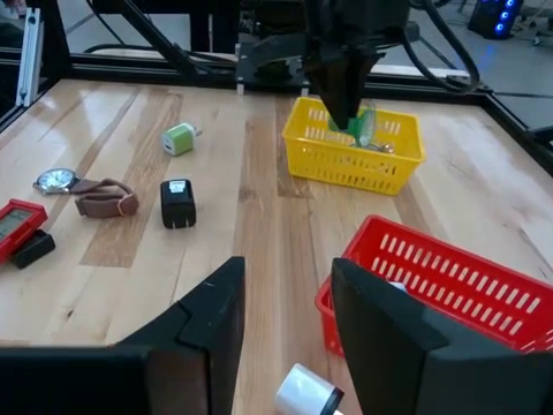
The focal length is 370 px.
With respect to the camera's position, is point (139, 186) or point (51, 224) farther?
point (139, 186)

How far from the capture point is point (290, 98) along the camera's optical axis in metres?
0.626

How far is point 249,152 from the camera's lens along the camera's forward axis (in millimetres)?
483

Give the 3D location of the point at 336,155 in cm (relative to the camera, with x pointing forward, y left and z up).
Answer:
(40.9, -6.5, 5.7)

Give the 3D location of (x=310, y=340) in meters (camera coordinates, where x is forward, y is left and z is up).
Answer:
(0.286, -0.025, -0.101)

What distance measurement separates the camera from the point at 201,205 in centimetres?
39.5

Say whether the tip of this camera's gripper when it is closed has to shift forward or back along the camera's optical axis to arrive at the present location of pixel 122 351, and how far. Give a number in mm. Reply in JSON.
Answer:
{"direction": "back", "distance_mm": 74}

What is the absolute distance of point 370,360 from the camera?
79 millimetres

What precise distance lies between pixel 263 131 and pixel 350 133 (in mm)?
146

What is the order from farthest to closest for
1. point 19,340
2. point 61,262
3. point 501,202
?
1. point 501,202
2. point 61,262
3. point 19,340

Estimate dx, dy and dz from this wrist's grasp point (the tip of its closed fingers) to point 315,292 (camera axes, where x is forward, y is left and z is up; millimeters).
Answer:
(213, -29, -54)

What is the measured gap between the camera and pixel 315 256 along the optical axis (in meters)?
0.355

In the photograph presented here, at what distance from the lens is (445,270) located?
0.302m

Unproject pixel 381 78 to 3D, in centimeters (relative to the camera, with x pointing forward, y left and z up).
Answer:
(68.1, -18.8, 23.0)

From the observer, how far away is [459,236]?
0.396m

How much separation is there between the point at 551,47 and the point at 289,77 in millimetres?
4798

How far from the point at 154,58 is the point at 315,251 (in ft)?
1.680

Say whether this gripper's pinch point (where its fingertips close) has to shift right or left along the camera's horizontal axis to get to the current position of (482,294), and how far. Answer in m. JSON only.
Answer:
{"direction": "right", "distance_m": 0.153}

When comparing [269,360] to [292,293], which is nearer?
[269,360]

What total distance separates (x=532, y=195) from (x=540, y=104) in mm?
3085

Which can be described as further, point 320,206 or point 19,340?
point 320,206

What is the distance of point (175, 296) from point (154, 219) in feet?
0.327

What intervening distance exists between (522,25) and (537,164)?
16.763ft

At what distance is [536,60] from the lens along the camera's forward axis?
3.757 meters

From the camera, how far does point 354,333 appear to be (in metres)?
0.087

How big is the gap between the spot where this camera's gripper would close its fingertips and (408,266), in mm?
234

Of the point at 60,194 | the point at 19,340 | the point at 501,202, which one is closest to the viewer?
the point at 19,340
